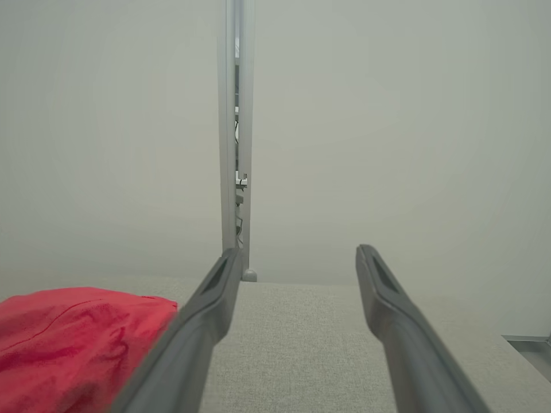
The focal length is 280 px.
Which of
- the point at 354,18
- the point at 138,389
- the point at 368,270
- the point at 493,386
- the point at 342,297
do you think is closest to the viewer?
the point at 138,389

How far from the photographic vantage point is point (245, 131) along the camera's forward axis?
2.167 ft

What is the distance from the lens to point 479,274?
69.9 centimetres

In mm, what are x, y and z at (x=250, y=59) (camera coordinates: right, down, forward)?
(-54, -322, 618)

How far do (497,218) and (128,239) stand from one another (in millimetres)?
925

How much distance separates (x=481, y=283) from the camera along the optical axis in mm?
705

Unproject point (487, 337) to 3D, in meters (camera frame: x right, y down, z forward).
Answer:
(0.271, 0.168, 0.337)

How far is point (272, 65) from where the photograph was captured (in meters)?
0.62

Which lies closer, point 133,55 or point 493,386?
point 493,386

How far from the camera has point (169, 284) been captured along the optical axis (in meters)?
0.45

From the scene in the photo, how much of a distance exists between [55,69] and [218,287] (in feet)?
2.54

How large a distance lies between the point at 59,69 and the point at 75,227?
14.35 inches

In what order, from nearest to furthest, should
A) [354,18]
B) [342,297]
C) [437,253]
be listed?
[342,297] < [354,18] < [437,253]

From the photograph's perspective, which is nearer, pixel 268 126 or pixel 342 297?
pixel 342 297

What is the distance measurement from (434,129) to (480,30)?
8.78 inches

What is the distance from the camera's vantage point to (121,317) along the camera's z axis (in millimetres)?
223

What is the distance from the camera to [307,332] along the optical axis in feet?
1.11

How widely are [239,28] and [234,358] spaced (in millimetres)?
626

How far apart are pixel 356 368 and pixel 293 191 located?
1.483 feet

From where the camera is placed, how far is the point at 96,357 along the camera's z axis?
7.76 inches

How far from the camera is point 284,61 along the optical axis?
613mm

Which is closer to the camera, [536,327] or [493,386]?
[493,386]

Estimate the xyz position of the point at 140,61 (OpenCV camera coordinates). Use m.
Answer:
(-0.290, -0.313, 0.619)
